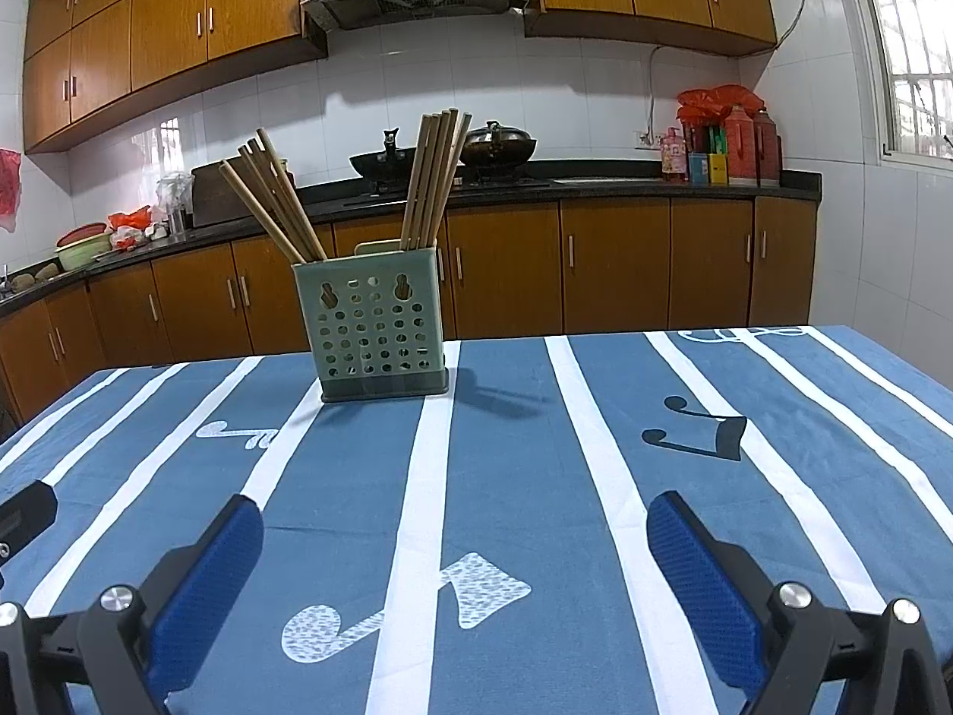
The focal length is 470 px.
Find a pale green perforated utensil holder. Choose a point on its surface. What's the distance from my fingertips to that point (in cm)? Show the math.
Where the fingertips would meet: at (460, 498), depth: about 12.9 cm
Pale green perforated utensil holder: at (371, 308), depth: about 42.0 cm
Forward = object depth - fingertip depth = 42.0 - 12.9 = 29.1 cm
Right of the fingertips: about -7.9 cm
Down from the fingertips: about -9.2 cm
Straight-line distance = sqrt(forward^2 + right^2 + down^2) = sqrt(29.1^2 + (-7.9)^2 + (-9.2)^2) = 31.5 cm
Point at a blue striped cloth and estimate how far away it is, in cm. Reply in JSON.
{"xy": [455, 637], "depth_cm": 20.5}
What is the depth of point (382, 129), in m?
1.842
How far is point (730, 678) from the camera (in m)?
0.061
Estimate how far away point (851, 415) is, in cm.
32.9
